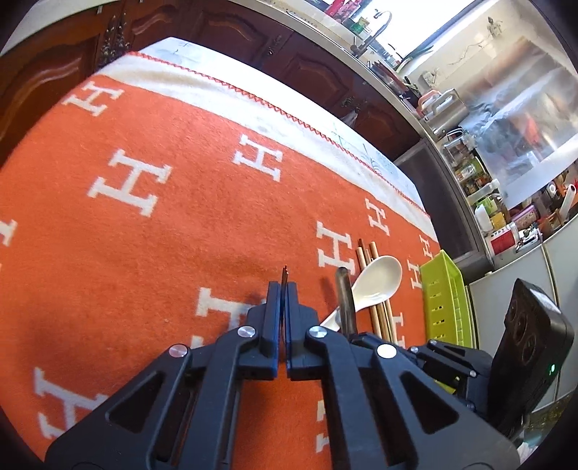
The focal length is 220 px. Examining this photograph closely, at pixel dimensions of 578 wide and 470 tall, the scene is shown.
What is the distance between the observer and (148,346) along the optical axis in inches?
3.70

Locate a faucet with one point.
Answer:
[371,40]

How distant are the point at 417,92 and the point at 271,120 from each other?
146.5cm

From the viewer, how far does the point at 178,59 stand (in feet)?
0.758

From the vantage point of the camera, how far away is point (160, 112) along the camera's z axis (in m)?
0.170

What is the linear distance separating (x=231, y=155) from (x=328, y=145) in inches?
7.37

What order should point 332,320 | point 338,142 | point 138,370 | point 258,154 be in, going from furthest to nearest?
point 338,142, point 258,154, point 332,320, point 138,370

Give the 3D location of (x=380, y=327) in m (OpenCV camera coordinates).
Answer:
(0.100, 0.100, 0.199)

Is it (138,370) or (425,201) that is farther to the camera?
(425,201)

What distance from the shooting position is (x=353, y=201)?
0.285 meters

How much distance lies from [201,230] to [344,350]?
0.118 m

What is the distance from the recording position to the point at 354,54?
996mm

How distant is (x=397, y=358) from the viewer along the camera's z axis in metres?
0.060

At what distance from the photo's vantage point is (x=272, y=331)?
83mm

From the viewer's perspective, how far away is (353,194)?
11.64 inches

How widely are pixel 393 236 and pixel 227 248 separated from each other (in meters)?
0.260

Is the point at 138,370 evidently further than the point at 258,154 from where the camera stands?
No

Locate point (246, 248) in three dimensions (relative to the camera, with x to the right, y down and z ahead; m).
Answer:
(-0.026, 0.014, 0.161)
